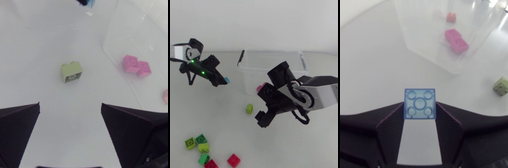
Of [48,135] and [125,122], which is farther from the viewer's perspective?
[48,135]

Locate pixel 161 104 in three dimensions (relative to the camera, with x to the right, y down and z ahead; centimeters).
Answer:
(20.8, 5.6, 22.5)

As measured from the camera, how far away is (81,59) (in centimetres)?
21.3

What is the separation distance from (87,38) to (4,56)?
7.65 inches

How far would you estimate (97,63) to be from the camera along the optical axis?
0.219m

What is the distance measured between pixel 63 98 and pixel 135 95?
0.490 ft

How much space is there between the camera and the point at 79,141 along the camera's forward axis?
15.9cm

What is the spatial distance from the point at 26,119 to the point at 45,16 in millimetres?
284

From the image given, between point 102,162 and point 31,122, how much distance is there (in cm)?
15.2

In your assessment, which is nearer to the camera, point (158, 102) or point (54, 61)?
point (54, 61)

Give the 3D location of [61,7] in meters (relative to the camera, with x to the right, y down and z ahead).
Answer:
(-0.064, -0.242, 0.271)

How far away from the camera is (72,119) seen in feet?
0.557

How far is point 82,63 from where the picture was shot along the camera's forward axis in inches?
8.29

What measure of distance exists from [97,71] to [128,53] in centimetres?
11.0

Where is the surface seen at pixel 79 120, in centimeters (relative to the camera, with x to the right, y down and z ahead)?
(-0.7, 6.1, 17.1)

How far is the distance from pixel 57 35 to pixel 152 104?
0.281 m

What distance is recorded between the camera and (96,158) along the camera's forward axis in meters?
0.153

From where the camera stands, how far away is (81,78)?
0.198m

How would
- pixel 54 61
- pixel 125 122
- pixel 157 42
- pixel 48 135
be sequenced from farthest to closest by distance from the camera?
pixel 157 42
pixel 54 61
pixel 48 135
pixel 125 122

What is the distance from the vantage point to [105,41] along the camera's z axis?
0.242 meters

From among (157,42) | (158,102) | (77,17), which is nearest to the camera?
(158,102)

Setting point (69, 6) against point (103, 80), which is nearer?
point (103, 80)

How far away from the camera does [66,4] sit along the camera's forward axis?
283mm
